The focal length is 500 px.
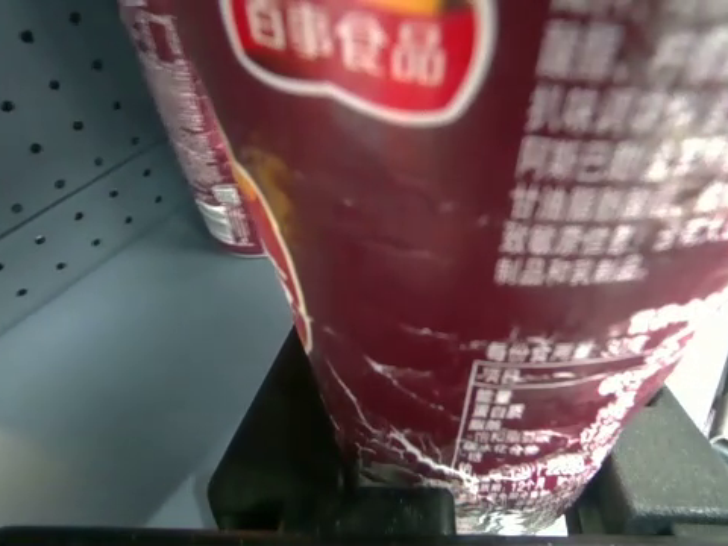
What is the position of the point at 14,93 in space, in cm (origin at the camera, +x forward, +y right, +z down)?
(25.6, -16.9, -8.7)

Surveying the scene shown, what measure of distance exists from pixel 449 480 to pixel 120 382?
24.5 cm

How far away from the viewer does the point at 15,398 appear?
0.268m

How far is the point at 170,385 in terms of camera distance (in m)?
0.265

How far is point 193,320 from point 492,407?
26.1cm

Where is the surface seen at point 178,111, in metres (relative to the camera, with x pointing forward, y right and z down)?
(0.251, -0.090, -0.079)

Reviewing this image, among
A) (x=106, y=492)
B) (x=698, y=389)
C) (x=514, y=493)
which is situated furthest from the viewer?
(x=698, y=389)

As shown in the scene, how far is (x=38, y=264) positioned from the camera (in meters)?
0.303

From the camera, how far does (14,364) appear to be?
282 millimetres

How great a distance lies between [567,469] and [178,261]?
303mm

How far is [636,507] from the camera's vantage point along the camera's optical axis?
64 mm

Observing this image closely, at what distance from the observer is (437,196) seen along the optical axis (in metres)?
0.039

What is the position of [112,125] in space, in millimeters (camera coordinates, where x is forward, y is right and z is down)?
(303, -146, -86)

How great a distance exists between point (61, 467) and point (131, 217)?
16.5 centimetres

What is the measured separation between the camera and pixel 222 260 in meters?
0.326

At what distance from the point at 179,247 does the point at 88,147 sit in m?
0.078

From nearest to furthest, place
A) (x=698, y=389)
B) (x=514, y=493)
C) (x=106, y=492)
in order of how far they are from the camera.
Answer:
(x=514, y=493) → (x=106, y=492) → (x=698, y=389)

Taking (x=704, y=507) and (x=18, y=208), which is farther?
(x=18, y=208)

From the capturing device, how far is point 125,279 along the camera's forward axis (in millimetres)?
319

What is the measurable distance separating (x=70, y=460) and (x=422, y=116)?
0.885 ft

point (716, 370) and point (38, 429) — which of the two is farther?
point (716, 370)

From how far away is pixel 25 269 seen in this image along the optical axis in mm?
298

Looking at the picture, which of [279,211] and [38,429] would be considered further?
[38,429]
